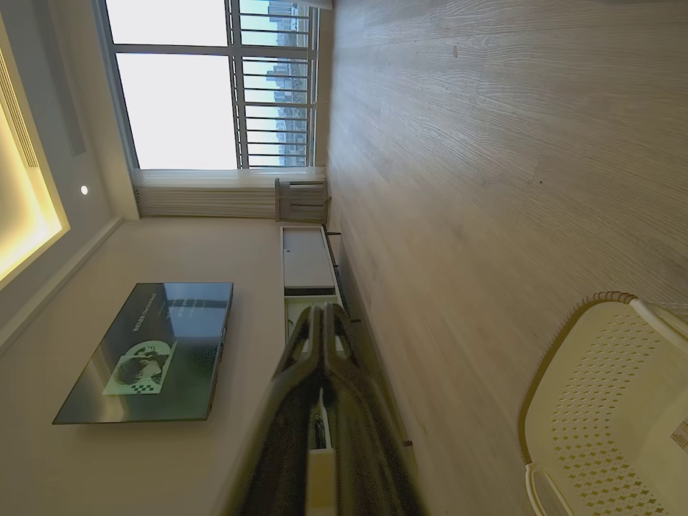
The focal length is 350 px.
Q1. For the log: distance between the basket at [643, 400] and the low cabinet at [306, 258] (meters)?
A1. 2.1 metres

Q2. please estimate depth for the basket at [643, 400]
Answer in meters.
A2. 0.4 metres

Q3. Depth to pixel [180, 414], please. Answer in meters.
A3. 1.7 metres

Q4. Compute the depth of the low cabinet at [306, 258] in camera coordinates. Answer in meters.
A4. 2.5 metres

